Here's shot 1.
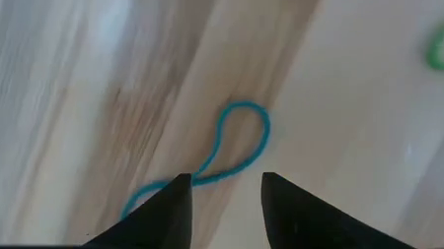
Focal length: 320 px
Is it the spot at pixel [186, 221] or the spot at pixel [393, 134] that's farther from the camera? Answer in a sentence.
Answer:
Seen from the camera, of the spot at pixel [186, 221] and the spot at pixel [393, 134] the further one is the spot at pixel [393, 134].
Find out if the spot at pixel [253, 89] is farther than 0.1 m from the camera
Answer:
yes
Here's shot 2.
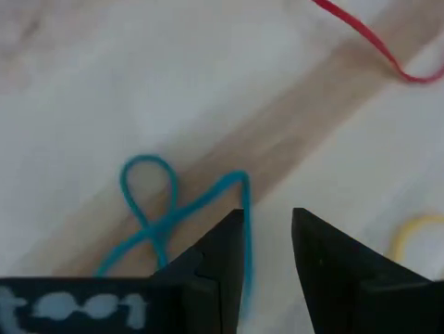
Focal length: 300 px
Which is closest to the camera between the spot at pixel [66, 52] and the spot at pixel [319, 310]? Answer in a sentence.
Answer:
Of the two, the spot at pixel [66, 52] and the spot at pixel [319, 310], the one nearest the camera is the spot at pixel [319, 310].
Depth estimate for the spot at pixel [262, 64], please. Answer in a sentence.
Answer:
The picture puts the spot at pixel [262, 64] at a depth of 0.127 m.
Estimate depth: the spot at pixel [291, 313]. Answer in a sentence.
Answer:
From the look of it, the spot at pixel [291, 313] is 0.128 m from the camera.
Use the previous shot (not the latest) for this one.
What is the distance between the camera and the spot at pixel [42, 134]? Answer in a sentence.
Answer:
The z-distance from the camera to the spot at pixel [42, 134] is 0.147 m.
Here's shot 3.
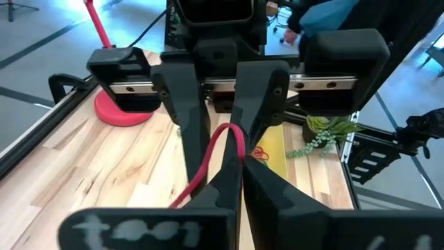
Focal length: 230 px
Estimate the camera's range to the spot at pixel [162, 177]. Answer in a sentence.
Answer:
The spot at pixel [162, 177] lies at roughly 0.484 m from the camera.
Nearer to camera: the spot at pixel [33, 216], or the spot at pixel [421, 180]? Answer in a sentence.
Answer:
Of the spot at pixel [33, 216] and the spot at pixel [421, 180], the shallower in depth is the spot at pixel [33, 216].
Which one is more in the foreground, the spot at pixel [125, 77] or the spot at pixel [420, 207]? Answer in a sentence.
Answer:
Looking at the spot at pixel [125, 77] and the spot at pixel [420, 207], what sits nearer the lens is the spot at pixel [125, 77].
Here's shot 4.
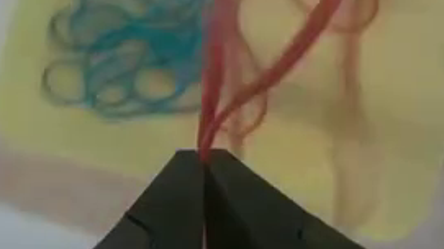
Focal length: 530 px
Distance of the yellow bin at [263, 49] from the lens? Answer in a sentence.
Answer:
The estimated depth of the yellow bin at [263, 49] from the camera is 0.279 m.
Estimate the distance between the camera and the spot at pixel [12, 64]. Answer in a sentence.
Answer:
From the lens, the spot at pixel [12, 64] is about 0.255 m away.
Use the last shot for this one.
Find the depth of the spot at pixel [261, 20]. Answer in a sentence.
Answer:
Seen from the camera, the spot at pixel [261, 20] lies at a depth of 0.276 m.
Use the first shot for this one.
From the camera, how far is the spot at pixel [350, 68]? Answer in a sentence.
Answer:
The spot at pixel [350, 68] lies at roughly 0.155 m from the camera.
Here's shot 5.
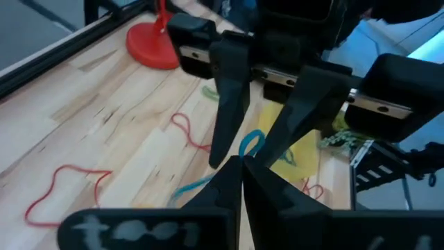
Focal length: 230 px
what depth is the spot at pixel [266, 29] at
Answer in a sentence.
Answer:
The z-distance from the camera to the spot at pixel [266, 29] is 0.159 m.
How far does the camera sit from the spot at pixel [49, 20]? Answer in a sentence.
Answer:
The camera is separated from the spot at pixel [49, 20] by 1.526 m.
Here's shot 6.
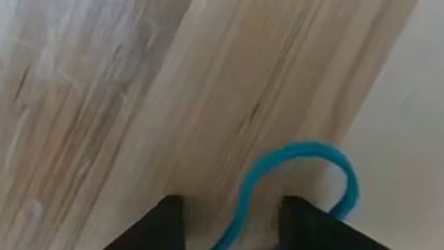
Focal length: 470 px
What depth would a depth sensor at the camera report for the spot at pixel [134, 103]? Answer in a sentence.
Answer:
The camera is separated from the spot at pixel [134, 103] by 0.095 m.
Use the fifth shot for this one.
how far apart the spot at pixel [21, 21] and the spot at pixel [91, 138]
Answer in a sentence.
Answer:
The 3D distance between the spot at pixel [21, 21] and the spot at pixel [91, 138] comes to 1.645 m.
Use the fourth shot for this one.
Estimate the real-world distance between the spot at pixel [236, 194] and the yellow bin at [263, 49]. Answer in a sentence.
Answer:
The distance from the spot at pixel [236, 194] to the yellow bin at [263, 49] is 0.201 m.
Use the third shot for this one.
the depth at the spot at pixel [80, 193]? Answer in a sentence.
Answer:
The picture puts the spot at pixel [80, 193] at a depth of 0.422 m.
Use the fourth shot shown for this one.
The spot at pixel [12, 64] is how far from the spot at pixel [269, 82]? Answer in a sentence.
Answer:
The spot at pixel [269, 82] and the spot at pixel [12, 64] are 0.133 m apart.
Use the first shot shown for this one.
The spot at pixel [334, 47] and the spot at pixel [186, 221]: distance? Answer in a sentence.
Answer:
As the crow flies, the spot at pixel [334, 47] to the spot at pixel [186, 221] is 0.112 m.
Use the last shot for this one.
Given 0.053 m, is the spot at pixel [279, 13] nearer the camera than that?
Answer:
no
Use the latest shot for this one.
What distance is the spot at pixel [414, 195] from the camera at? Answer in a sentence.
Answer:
From the look of it, the spot at pixel [414, 195] is 0.101 m from the camera.
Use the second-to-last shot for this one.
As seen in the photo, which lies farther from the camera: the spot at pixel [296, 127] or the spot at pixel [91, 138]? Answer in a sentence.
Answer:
Between the spot at pixel [91, 138] and the spot at pixel [296, 127], the one that lies farther from the camera is the spot at pixel [91, 138].
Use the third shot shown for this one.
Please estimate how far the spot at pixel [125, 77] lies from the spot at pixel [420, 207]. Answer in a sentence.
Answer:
The real-world distance between the spot at pixel [125, 77] and the spot at pixel [420, 207] is approximately 2.334 m.
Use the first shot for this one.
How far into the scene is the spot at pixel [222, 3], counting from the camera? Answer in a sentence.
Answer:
The distance between the lens and the spot at pixel [222, 3] is 0.144 m.
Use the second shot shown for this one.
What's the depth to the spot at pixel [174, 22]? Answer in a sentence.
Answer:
The distance from the camera to the spot at pixel [174, 22] comes out to 0.122 m.
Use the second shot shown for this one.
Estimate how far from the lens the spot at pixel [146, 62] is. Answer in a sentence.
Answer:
The distance from the camera to the spot at pixel [146, 62] is 0.120 m.
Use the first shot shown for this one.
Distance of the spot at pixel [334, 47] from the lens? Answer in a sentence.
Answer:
Looking through the camera, the spot at pixel [334, 47] is about 0.153 m away.
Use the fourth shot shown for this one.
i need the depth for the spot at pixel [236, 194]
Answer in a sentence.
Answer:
From the look of it, the spot at pixel [236, 194] is 0.085 m from the camera.
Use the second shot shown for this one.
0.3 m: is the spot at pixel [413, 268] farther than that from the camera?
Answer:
no
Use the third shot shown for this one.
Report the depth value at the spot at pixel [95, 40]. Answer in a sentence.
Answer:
Looking through the camera, the spot at pixel [95, 40] is about 2.381 m away.
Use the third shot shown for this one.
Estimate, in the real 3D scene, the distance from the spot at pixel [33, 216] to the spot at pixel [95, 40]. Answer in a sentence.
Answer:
Measured point to point, the spot at pixel [33, 216] and the spot at pixel [95, 40] are 2.504 m apart.
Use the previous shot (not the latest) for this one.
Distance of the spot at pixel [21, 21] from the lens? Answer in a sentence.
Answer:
The distance from the camera to the spot at pixel [21, 21] comes out to 1.433 m.
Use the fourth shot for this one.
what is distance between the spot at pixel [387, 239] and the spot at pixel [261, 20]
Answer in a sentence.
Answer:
From the spot at pixel [387, 239] to the spot at pixel [261, 20] it is 0.145 m.
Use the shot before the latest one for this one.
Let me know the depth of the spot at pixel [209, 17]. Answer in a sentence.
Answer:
The z-distance from the camera to the spot at pixel [209, 17] is 0.762 m.
